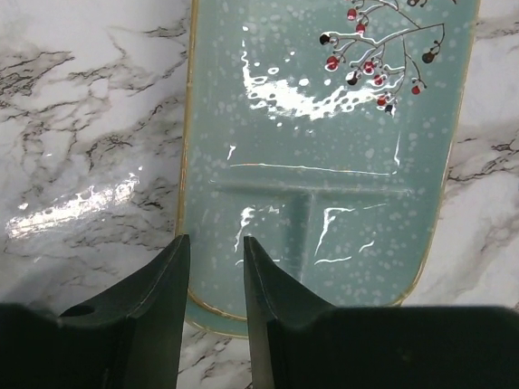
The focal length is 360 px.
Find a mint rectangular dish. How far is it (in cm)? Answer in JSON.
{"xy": [324, 90], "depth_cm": 18.0}
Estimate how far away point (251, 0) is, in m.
0.163
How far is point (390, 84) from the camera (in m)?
0.183
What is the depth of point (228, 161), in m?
0.175
